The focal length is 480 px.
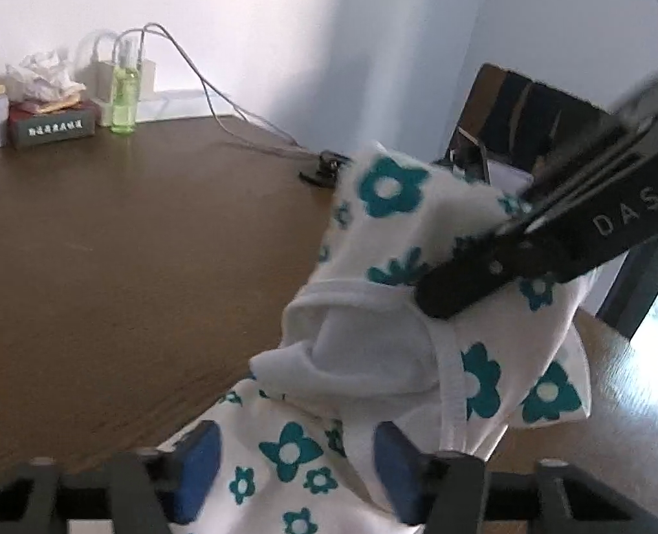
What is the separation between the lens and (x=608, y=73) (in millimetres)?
938

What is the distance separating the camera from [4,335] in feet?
0.774

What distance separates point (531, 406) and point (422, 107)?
1095mm

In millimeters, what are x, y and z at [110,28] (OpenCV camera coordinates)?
(-305, -354, 579)

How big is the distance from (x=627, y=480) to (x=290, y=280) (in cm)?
27.9

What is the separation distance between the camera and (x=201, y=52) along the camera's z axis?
70.5 centimetres

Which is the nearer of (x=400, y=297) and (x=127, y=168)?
(x=400, y=297)

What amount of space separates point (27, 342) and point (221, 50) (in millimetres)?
635

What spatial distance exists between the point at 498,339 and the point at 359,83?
91.3 cm

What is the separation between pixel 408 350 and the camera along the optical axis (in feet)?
0.595

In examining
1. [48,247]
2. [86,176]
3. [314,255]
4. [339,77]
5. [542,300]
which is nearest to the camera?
[542,300]

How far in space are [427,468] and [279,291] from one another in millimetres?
248

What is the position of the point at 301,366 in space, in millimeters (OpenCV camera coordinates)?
(-11, 41, 195)

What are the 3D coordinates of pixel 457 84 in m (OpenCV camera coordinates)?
(0.350, -0.501, 1.208)

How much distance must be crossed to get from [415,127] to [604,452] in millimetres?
1040

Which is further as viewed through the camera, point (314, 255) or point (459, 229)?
point (314, 255)

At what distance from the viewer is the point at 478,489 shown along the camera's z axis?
0.263ft

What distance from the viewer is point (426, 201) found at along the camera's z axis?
0.591 ft

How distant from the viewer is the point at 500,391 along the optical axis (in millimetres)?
171

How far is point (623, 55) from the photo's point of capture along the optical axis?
0.897 meters

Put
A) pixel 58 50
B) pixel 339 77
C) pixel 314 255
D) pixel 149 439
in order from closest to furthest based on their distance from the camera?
1. pixel 149 439
2. pixel 314 255
3. pixel 58 50
4. pixel 339 77

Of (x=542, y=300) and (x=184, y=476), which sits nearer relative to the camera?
(x=184, y=476)

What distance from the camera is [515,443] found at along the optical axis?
0.845ft
